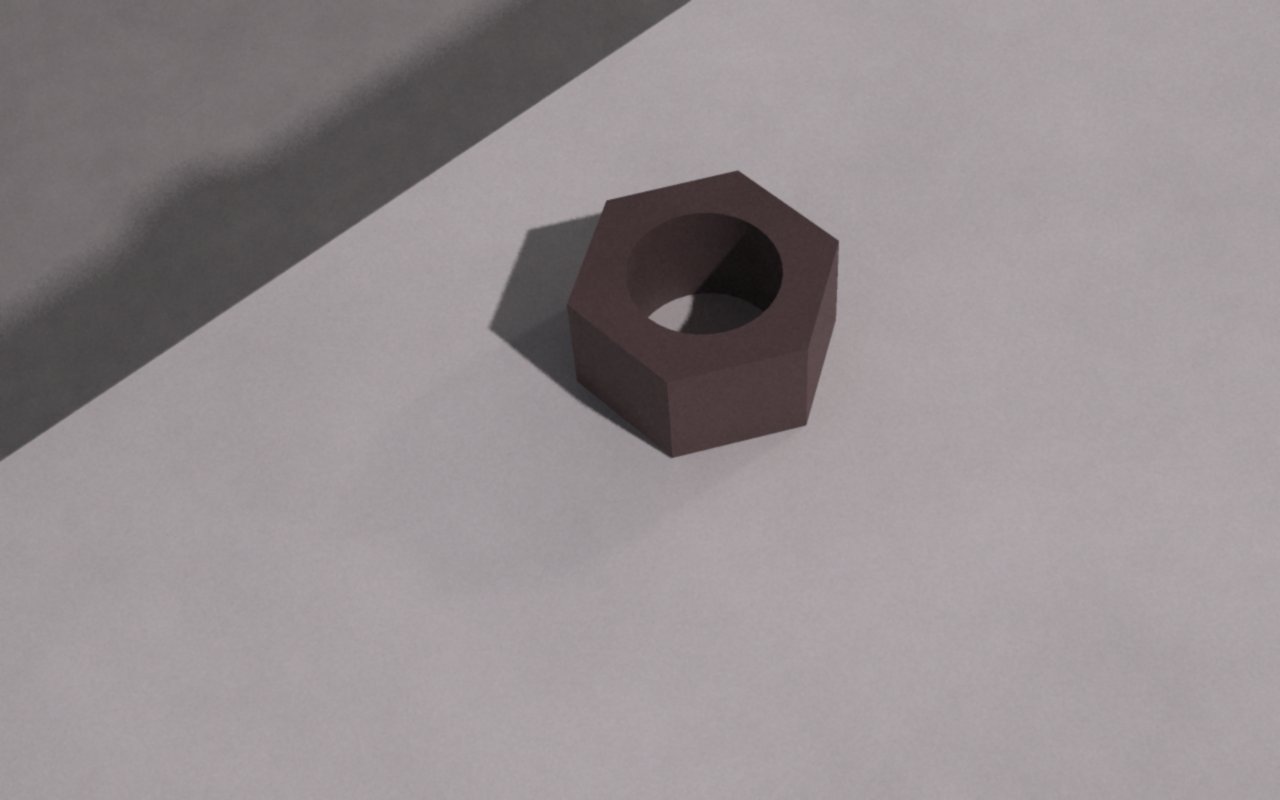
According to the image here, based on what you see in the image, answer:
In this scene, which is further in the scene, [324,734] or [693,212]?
[693,212]

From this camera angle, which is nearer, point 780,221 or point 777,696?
point 777,696

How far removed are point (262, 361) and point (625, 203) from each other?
0.067 meters

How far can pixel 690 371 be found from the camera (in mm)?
306

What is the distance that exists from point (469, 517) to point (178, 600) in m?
0.046

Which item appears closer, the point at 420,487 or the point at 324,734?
the point at 324,734

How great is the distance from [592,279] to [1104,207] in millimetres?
93

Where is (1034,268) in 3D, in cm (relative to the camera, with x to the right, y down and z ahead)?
(6.7, -2.2, 34.0)

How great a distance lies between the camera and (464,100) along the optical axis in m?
1.482

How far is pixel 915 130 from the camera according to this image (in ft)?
1.182

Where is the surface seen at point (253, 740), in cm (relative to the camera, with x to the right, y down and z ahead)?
(-5.7, 5.0, 29.6)

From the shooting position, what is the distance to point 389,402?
0.331 meters

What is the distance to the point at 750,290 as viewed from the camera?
33.6 centimetres

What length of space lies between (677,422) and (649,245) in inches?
1.22

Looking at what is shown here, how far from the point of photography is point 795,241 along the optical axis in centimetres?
32.0

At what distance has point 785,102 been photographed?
1.201 feet

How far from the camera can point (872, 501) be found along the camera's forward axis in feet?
1.031

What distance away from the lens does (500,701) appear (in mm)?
297

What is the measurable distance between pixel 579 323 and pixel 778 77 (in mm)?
80

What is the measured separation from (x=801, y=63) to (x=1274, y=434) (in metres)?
0.111

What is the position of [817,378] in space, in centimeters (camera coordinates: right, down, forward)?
(2.9, -0.3, 32.6)
